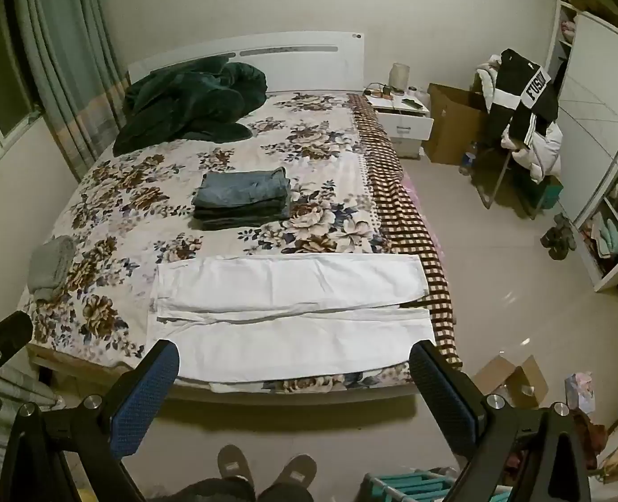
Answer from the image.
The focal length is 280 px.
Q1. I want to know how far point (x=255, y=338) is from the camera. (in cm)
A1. ~73.1 centimeters.

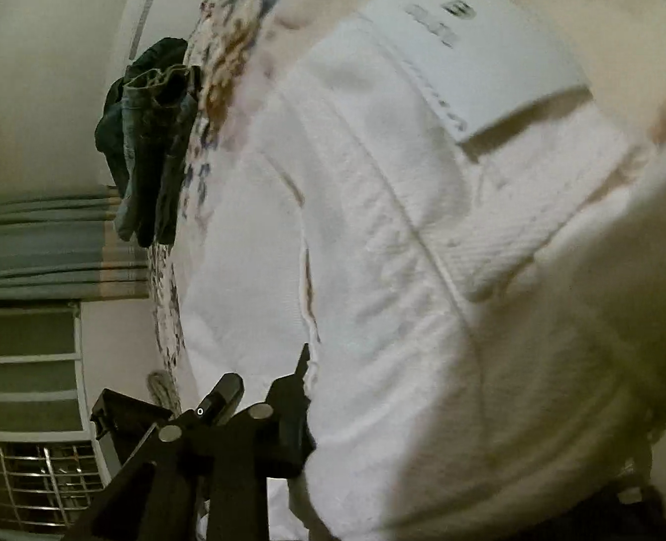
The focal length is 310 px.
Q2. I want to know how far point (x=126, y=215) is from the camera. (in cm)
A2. ~65.2 centimeters.

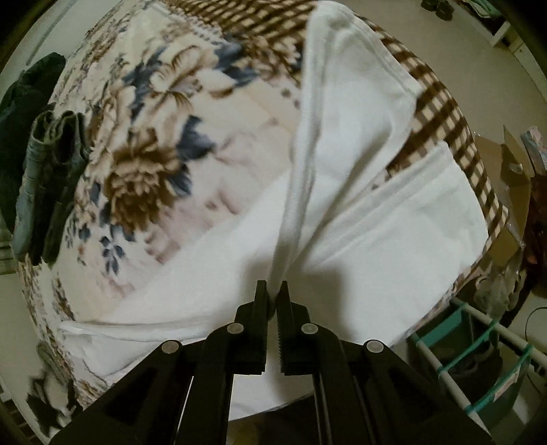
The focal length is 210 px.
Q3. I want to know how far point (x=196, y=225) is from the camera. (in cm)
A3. ~22.6 centimeters.

